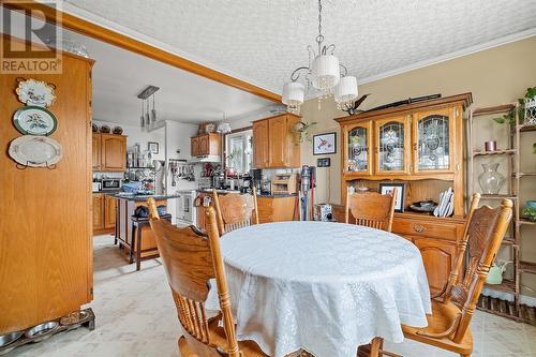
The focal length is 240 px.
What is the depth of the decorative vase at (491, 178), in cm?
243.4
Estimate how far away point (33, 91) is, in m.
1.68
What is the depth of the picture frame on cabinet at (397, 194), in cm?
274.0
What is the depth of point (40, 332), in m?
1.71
